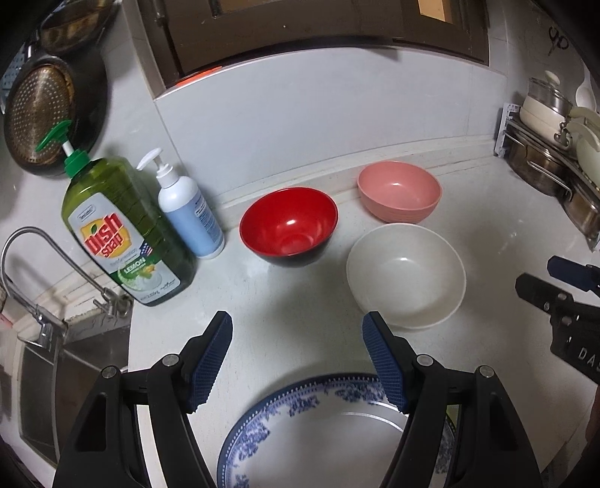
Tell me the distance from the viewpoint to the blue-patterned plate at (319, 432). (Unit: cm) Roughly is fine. 16 cm
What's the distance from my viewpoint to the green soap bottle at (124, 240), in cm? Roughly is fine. 21 cm
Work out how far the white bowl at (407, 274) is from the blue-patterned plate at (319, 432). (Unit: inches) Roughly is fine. 8 in
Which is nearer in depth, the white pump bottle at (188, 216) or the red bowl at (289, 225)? the white pump bottle
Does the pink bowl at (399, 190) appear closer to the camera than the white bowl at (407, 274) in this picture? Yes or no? no
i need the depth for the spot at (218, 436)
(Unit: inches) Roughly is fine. 7 in
